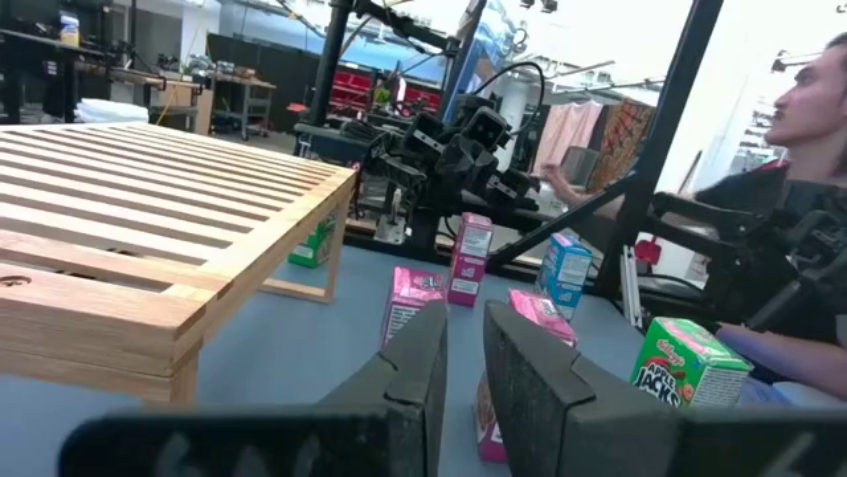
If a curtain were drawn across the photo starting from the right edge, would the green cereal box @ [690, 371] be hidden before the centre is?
Yes.
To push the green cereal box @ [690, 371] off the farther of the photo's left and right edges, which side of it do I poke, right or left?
Right.
